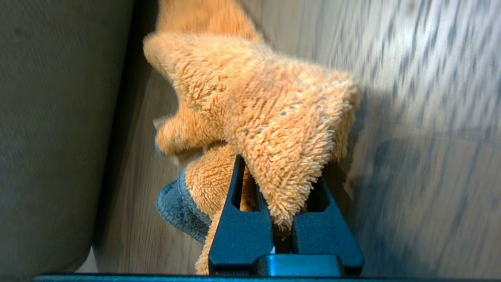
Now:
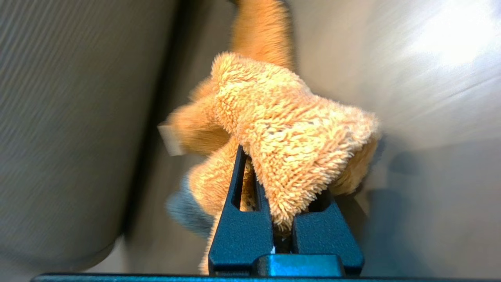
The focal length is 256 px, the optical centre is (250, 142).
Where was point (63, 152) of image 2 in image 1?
[36, 168]
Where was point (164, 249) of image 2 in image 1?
[135, 246]
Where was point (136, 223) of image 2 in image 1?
[110, 227]
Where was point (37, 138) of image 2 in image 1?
[11, 157]
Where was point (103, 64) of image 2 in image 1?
[68, 89]
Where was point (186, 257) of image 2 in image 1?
[152, 249]
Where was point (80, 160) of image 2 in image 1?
[53, 174]
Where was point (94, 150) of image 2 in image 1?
[65, 164]
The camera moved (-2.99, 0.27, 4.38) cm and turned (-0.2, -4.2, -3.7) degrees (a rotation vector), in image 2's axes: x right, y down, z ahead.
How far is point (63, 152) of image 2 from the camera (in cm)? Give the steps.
Match in image 1: (36, 168)
Lens distortion: small
Without the rotation = (36, 168) rotated by (0.2, 4.2, 3.7) degrees = (65, 153)
Disparity in x = 65 - 63 = 2 px, too small to triangulate
Depth ≈ 22.5 cm
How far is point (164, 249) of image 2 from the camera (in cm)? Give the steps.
Match in image 1: (135, 246)
Lens distortion: small
Without the rotation = (135, 246) rotated by (0.2, 4.2, 3.7) degrees = (151, 235)
Disparity in y = 235 - 249 = -14 px
Pixels from centre = 235 - 142 = 93 px
Depth = (focal length * move down - pixels from centre * move ahead) / disparity = (256 * 0.27 - 93 * 4.38) / (-14) = (69.12 - 407.34) / (-14) = -338.22 / (-14) = 24.2 cm
